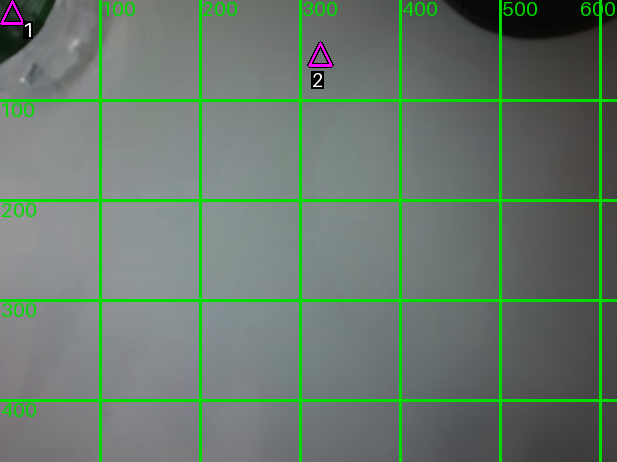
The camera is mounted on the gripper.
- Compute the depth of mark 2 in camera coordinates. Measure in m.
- 0.230 m.
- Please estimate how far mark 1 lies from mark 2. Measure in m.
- 0.095 m.
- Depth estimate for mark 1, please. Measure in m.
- 0.216 m.
